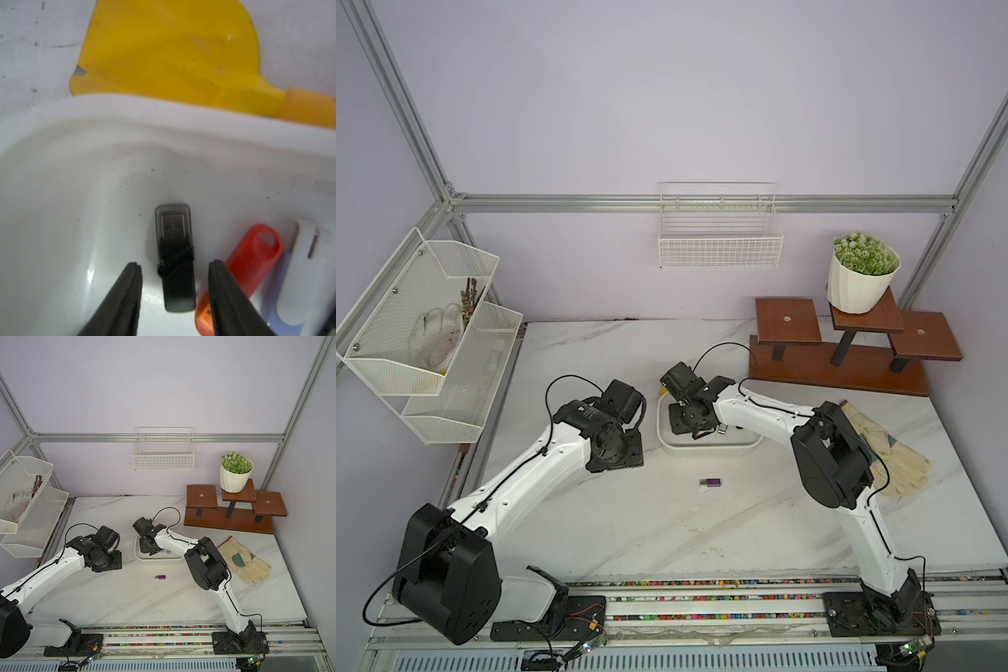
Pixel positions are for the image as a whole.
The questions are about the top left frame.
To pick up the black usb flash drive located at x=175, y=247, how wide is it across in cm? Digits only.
2
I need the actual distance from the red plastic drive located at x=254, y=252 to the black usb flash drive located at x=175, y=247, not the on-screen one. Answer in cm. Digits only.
4
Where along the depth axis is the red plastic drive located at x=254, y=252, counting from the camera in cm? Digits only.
9
